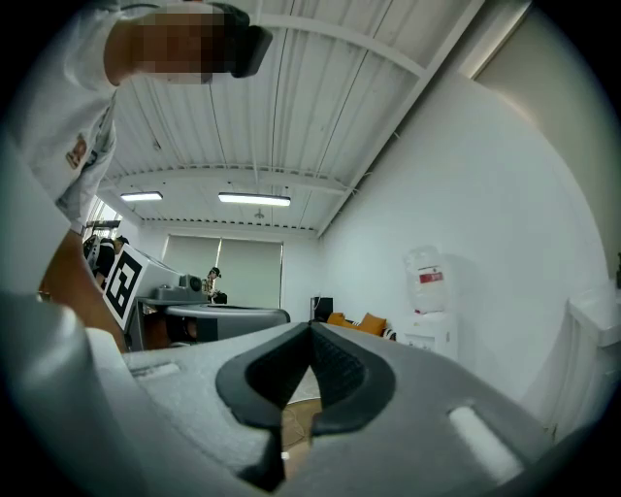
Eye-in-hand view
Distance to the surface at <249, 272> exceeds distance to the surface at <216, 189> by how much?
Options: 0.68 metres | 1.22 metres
1.22 metres
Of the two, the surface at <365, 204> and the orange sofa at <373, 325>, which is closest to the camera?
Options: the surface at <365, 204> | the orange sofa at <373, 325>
the orange sofa at <373, 325>
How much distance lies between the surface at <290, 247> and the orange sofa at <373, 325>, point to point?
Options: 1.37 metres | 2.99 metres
2.99 metres
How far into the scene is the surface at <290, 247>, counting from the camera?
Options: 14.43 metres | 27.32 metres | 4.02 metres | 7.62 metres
4.02 metres
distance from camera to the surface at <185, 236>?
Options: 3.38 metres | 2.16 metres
3.38 metres
